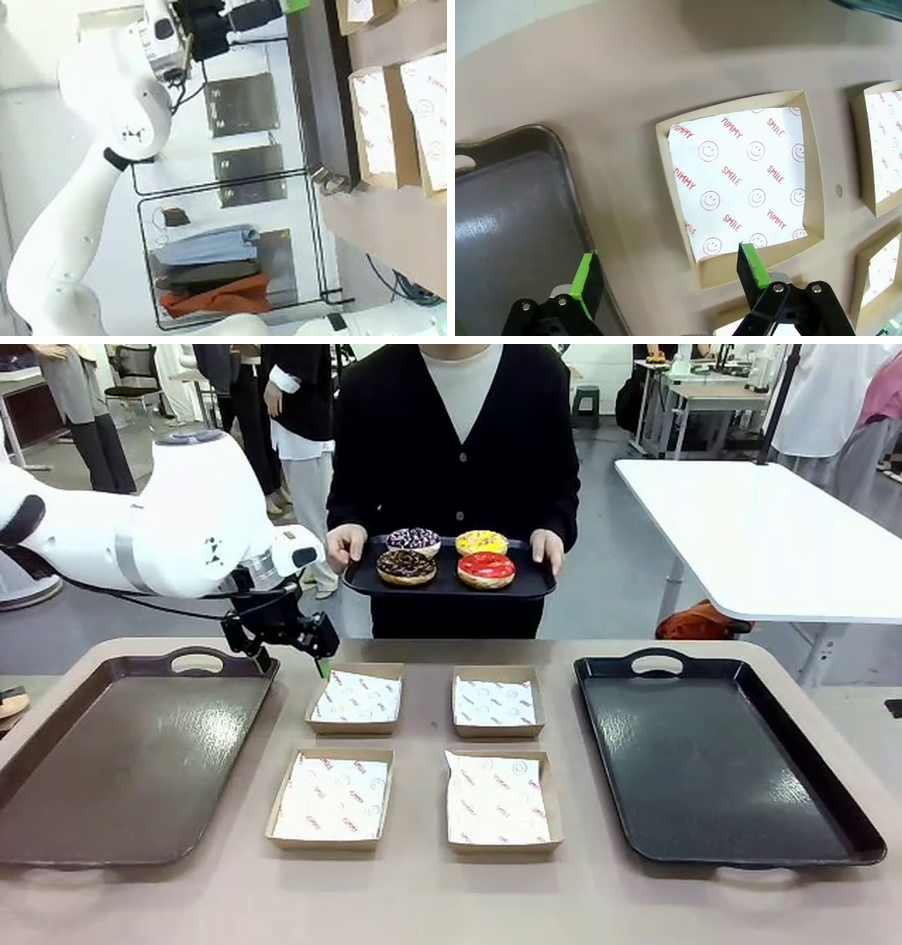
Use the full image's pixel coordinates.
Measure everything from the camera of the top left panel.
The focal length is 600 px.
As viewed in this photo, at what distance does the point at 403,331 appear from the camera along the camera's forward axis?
38.06 inches

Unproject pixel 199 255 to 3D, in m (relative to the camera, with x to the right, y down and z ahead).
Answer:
(-0.180, 0.644, 4.393)

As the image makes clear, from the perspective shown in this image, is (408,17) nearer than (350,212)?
Yes

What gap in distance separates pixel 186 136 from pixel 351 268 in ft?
5.02

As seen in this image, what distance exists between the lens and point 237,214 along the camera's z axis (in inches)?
172.82

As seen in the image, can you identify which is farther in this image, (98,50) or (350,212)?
(350,212)

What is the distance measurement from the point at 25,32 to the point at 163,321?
245.1 centimetres

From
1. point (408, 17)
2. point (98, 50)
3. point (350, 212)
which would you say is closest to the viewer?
point (408, 17)

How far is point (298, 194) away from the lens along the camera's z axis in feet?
14.39

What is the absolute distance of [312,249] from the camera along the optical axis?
439.3 centimetres

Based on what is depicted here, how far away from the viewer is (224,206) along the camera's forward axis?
4.39 meters

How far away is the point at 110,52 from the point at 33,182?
3.90 meters

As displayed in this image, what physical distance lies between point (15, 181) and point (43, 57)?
966 millimetres

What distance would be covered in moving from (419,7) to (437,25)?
0.05 metres

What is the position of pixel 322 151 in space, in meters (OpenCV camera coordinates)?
(0.175, -0.030, 1.062)

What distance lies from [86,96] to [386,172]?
398 millimetres

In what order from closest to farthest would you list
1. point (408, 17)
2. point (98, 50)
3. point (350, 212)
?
point (408, 17) → point (98, 50) → point (350, 212)

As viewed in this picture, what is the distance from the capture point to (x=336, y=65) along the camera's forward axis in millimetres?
851

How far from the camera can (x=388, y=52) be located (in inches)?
27.19

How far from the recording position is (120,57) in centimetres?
76.0

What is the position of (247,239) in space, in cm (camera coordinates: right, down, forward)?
(17.4, 52.1, 438.5)

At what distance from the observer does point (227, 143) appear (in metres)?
4.37
